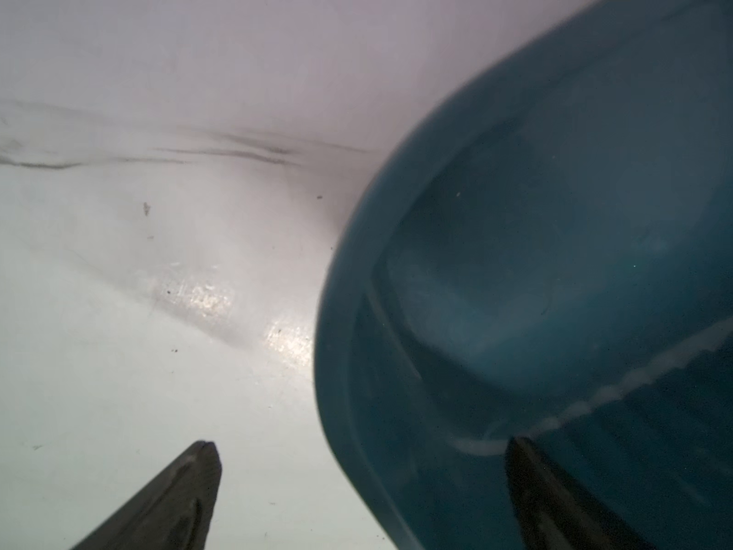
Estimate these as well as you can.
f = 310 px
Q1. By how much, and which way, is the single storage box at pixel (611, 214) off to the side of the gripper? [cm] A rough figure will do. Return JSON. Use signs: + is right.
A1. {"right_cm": 10}

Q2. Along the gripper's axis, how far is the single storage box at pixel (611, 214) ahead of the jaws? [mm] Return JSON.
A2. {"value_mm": 54}

